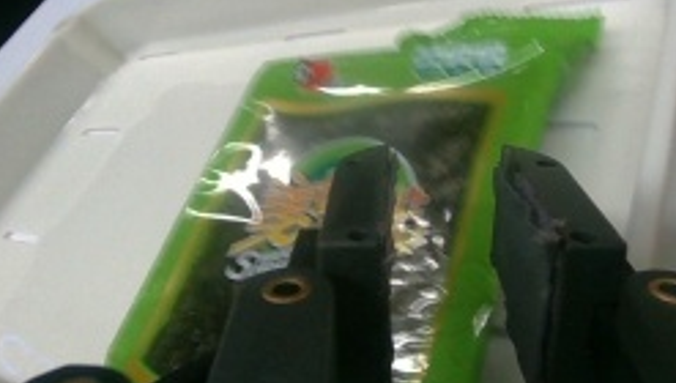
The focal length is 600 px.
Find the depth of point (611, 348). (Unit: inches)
Approximately 2.6 inches
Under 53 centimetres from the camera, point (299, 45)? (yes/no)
Yes
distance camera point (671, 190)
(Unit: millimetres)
Approximately 143 millimetres
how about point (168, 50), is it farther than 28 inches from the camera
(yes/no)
No
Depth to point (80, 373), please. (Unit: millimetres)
Approximately 65 millimetres
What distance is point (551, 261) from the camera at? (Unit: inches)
Approximately 2.9 inches
